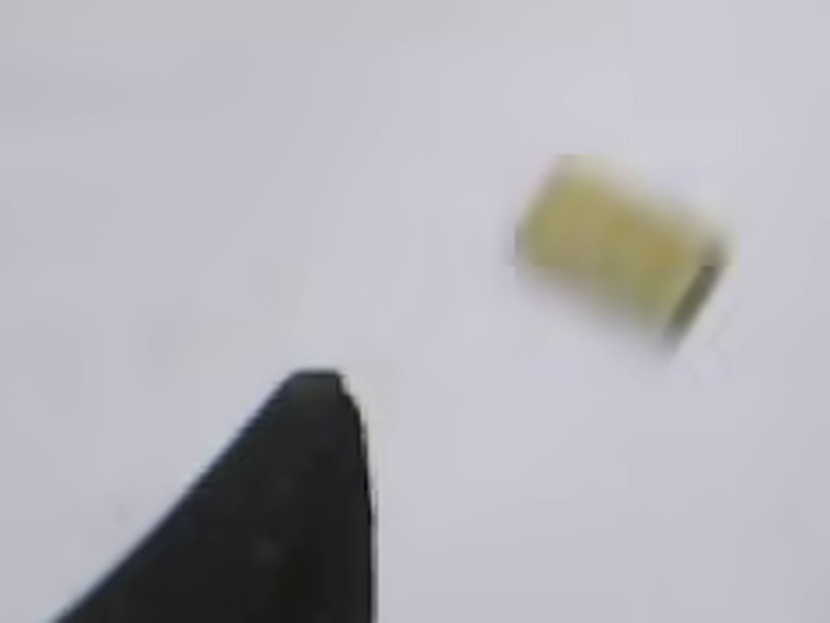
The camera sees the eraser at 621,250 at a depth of 31 cm.
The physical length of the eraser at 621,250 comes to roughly 4 cm.
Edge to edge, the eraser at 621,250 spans 2 cm.
